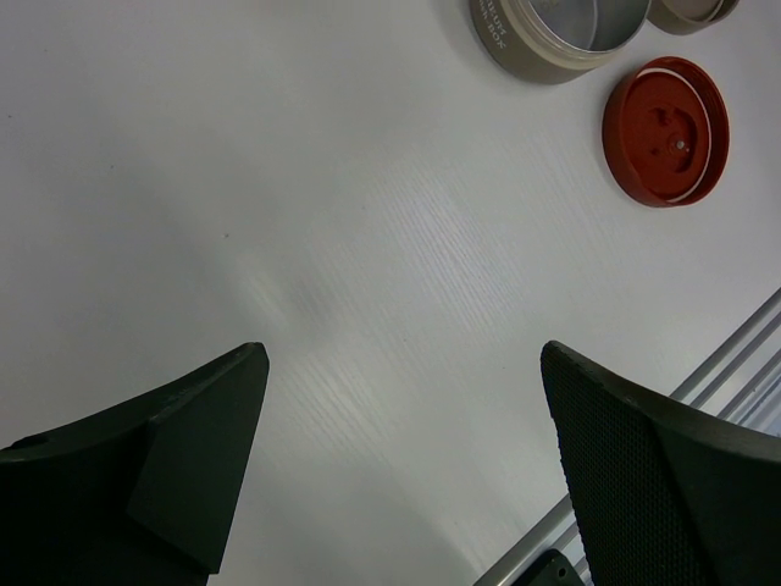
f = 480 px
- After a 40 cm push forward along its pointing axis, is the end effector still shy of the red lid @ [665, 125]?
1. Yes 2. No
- 2. No
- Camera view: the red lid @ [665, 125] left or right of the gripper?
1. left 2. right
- 2. right
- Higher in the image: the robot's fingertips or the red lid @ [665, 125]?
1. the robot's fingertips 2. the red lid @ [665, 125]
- 2. the red lid @ [665, 125]
